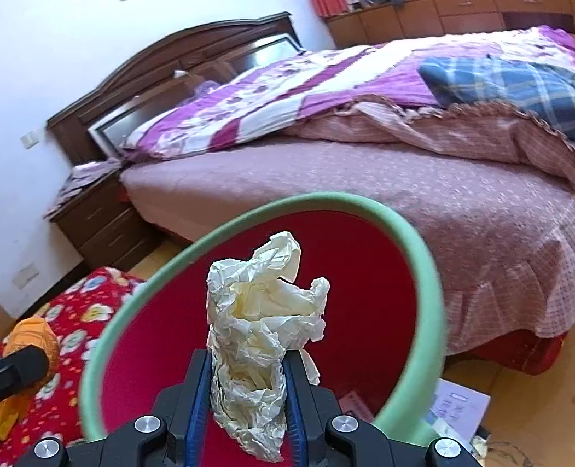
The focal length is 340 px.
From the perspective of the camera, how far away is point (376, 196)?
0.532 metres

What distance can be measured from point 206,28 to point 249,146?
1.691m

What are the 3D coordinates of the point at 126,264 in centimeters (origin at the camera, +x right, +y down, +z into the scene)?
(-88.6, 15.8, 171.6)

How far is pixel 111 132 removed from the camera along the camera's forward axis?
175.0cm

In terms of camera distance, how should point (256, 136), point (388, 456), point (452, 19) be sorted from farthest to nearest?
point (452, 19), point (256, 136), point (388, 456)

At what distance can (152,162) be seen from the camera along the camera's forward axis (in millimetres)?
1526

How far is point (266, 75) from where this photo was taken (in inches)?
76.46

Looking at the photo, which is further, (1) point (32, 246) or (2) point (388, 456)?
(1) point (32, 246)

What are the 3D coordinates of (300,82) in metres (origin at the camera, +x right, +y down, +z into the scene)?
(0.076, -0.722, 1.501)

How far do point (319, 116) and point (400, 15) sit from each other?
238.2cm

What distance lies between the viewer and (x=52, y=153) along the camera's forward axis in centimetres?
163.1

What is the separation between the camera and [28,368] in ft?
0.384

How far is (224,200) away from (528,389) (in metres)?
0.877

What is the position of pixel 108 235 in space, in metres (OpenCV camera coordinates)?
(-0.951, -0.005, 1.627)

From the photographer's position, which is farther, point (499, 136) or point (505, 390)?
point (505, 390)

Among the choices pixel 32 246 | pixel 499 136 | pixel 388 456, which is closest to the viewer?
pixel 388 456

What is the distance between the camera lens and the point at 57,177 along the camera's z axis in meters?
1.673

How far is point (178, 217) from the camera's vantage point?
4.130ft

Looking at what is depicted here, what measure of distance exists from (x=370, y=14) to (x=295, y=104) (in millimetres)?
2428

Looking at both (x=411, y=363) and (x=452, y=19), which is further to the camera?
(x=452, y=19)

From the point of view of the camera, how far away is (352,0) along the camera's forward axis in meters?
2.625

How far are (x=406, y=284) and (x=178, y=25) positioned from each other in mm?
2502

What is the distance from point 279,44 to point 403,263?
2802 mm
